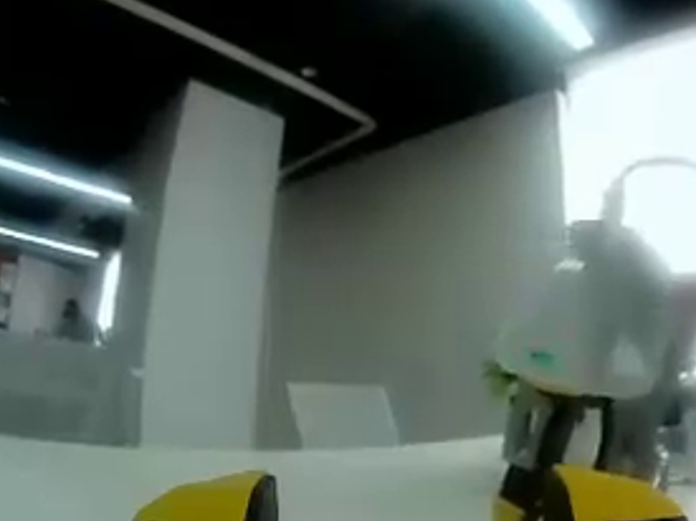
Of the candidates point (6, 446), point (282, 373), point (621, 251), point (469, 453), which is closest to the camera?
point (621, 251)

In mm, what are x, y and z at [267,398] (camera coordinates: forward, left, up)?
(4067, 641, -1076)

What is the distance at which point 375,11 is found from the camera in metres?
2.532

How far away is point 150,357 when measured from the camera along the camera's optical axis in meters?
2.636

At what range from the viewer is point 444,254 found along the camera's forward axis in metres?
3.073

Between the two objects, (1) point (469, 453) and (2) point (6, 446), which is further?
(1) point (469, 453)

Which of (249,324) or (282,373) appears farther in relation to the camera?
(282,373)

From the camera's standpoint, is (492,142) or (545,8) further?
(492,142)

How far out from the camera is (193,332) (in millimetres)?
2822

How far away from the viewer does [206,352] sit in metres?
2.853

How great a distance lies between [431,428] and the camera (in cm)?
287.0

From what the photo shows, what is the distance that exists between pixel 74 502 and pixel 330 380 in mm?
3143

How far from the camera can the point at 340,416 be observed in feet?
5.175

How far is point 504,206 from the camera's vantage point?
280.0 centimetres

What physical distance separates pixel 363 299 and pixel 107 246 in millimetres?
2736

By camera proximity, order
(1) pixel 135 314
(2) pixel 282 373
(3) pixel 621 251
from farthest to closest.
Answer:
(2) pixel 282 373, (1) pixel 135 314, (3) pixel 621 251

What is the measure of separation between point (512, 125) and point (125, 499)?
2.803 metres

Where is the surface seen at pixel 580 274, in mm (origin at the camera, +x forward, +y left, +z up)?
(209, -97, -7)

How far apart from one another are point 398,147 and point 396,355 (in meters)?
1.393

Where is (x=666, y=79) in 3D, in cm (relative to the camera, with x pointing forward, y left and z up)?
(213.6, -152.1, 86.1)

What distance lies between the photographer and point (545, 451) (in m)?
0.272

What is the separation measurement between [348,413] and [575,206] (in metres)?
1.567

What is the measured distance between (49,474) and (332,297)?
124.89 inches
